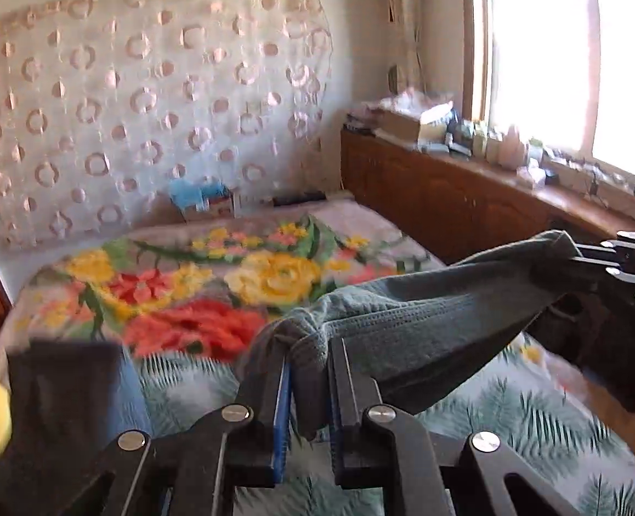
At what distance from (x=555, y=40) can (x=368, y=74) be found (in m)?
1.27

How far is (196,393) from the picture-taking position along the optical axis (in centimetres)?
36.6

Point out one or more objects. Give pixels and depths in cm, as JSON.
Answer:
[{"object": "pants", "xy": [427, 321], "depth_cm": 14.7}, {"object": "cluttered wooden cabinet", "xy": [455, 194], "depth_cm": 151.1}, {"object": "bed", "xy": [510, 425], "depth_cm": 31.5}]

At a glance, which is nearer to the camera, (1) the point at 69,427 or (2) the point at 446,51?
(1) the point at 69,427

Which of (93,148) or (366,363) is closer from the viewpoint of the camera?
(366,363)

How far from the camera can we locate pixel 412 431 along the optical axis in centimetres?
6.8

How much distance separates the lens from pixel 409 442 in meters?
0.06

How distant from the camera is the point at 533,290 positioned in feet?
0.56

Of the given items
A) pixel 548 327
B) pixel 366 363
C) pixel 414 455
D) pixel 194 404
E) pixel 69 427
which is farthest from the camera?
pixel 548 327

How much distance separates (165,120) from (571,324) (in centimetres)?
227.3

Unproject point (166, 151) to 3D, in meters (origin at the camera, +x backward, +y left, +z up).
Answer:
(-1.716, 0.849, 0.606)

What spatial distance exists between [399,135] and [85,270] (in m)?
1.66

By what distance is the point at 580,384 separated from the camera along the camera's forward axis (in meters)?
0.62

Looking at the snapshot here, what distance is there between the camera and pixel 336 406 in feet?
0.27

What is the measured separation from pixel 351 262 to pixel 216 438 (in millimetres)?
1072

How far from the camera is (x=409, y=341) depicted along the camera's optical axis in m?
0.14

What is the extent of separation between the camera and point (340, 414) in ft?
0.25

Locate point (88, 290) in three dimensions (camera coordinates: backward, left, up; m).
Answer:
(-0.888, 0.722, -0.099)
